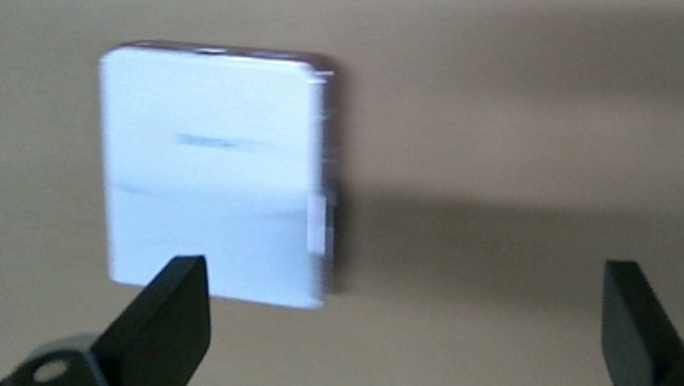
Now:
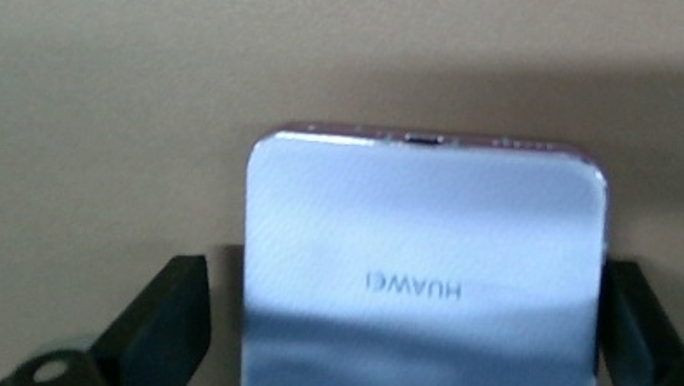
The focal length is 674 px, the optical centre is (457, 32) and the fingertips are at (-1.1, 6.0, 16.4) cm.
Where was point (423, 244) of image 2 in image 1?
[208, 116]
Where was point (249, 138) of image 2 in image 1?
[113, 51]
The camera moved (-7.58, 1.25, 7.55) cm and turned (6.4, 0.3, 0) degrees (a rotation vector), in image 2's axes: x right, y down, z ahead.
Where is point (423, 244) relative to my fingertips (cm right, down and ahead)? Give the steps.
Same point in image 1: (208, 116)
Lens distortion: small
With the camera's turn undone = (208, 116) rotated by (-6.4, -0.3, 0) degrees = (199, 194)
Parallax in x = 199 − 423 = -224 px
Pixels from centre = 199 − 457 = -258 px
Depth = (focal length × move right − pixels from centre × move ahead) / parallax = (674 × (-7.58) − (-258) × 7.55) / (-224) = (-5108.92 − (-1947.9)) / (-224) = -3161.02 / (-224) = 14.1 cm
Right of the camera = (x − centre x) × depth / focal length = (423 − 457) × 14.1 / 674 = -0.7 cm
Down from the camera = (y − centre y) × depth / focal length = (244 − 32) × 14.1 / 674 = 4.4 cm
Offset = (right, down, depth) − fingertips = (-0.7, 4.4, 14.1) − (-1.1, 6.0, 16.4) = (0.4, -1.6, -2.3) cm
Would the fingertips close on that exact spot? maybe
